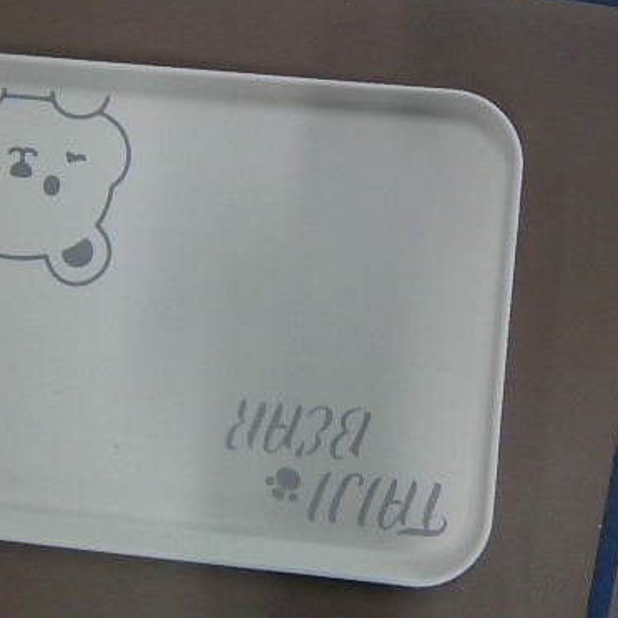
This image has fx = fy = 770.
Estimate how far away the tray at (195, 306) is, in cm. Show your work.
Real size ≈ 22.5 cm
Opposite edges: (165, 557), (204, 72)
Size in the image = sqrt((204 - 165)^2 + (557 - 72)^2) = 487 px
Depth = focal length * real size / size in the image = 770 * 22.5 / 487 = 35.6 cm
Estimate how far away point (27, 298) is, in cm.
36.3
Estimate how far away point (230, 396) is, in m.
0.358
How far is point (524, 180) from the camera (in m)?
0.355
